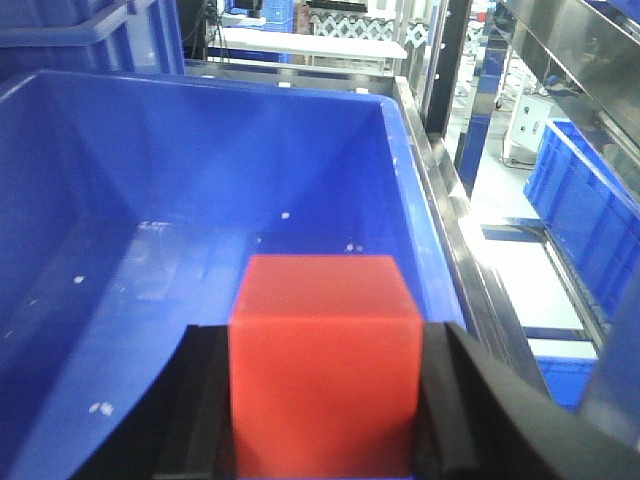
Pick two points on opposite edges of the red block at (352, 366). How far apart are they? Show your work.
Actual span ≈ 3.3 cm
Edge pixels: (230, 366), (420, 366)
Span in the image = 420 - 230 = 190 px
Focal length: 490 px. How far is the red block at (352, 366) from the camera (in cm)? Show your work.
Depth = focal length * actual span / span in the image = 490 * 3.3 / 190 = 8.5 cm
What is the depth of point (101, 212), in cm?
55.4
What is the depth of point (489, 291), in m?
0.490
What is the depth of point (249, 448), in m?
0.078
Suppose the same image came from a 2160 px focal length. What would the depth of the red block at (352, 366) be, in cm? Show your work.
Depth = focal length * actual span / span in the image = 2160 * 3.3 / 190 = 37.5 cm
